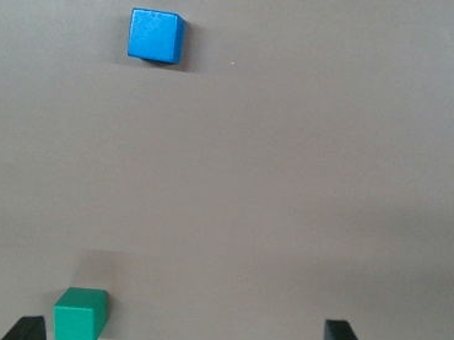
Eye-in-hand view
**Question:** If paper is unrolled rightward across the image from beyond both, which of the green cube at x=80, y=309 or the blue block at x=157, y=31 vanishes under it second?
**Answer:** The blue block.

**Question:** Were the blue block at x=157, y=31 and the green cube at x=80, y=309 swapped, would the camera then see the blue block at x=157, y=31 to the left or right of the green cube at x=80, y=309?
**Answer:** Left.

